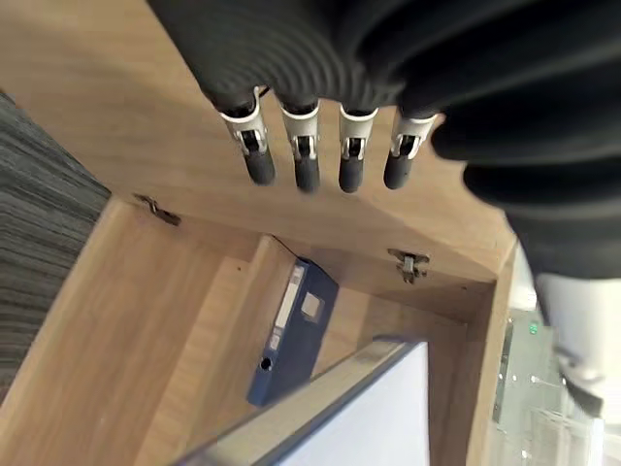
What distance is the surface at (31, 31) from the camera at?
13.9 cm
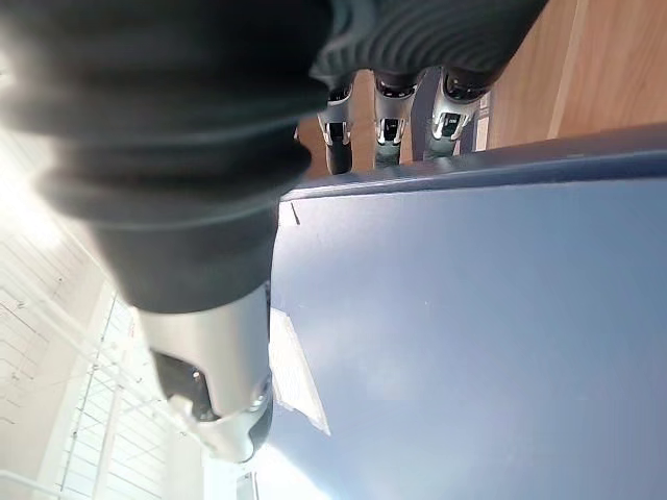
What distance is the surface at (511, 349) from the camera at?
8.0 cm
